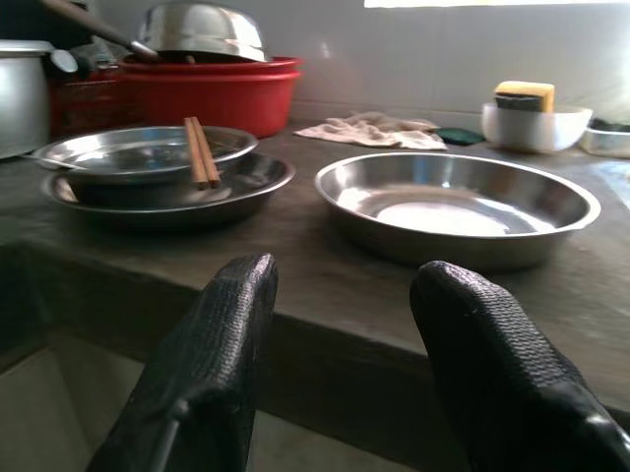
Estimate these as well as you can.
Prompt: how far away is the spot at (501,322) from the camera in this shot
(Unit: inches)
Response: 2.7 inches

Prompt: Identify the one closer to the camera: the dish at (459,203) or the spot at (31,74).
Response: The dish at (459,203)

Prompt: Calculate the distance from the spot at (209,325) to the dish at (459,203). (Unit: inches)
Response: 12.1 inches

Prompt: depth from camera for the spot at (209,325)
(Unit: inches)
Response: 2.6 inches

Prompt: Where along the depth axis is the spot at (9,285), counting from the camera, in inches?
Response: 10.8 inches

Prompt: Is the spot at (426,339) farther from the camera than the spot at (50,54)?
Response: No

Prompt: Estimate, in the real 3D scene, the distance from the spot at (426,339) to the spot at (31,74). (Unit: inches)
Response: 21.9 inches

